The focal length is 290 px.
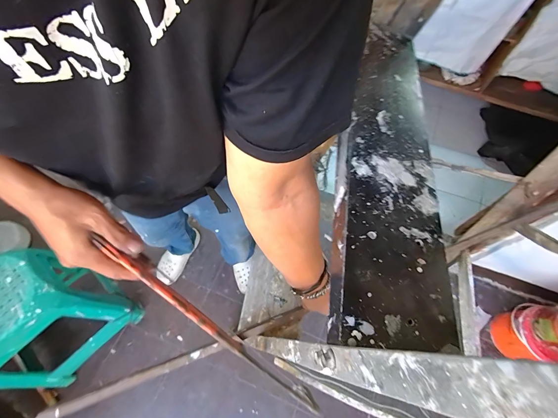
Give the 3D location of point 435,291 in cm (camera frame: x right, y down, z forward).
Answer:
(10.5, 5.6, 19.3)

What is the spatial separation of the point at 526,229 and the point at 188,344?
113.1cm

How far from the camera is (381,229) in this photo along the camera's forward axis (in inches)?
8.27

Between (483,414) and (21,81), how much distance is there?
0.292 meters

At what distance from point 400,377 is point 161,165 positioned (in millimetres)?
271

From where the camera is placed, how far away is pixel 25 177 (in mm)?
295

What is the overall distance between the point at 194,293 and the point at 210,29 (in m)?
1.197

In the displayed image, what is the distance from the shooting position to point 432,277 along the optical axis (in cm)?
19.7

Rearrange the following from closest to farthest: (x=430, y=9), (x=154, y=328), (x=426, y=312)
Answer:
1. (x=426, y=312)
2. (x=430, y=9)
3. (x=154, y=328)

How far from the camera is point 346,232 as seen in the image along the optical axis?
0.206 metres

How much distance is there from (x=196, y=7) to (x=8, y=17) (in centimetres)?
9.7

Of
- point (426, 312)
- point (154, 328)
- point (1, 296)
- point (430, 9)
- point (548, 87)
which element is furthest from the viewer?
point (548, 87)

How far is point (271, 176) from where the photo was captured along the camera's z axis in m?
0.257

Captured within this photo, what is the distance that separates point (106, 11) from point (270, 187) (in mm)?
169

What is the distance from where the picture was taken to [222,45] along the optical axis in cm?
16.2

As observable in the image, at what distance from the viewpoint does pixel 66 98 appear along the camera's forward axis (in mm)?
210

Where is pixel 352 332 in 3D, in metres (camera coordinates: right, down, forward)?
(0.046, 0.076, 0.177)

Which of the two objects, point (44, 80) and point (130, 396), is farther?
point (130, 396)

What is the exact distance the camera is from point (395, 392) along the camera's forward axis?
119 millimetres

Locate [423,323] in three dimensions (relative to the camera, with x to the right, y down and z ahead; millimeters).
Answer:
(92, 73, 182)

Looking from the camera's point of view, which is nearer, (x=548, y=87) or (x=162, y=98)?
(x=162, y=98)

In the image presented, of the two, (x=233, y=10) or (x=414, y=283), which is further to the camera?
(x=414, y=283)

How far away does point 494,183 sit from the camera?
0.654 metres
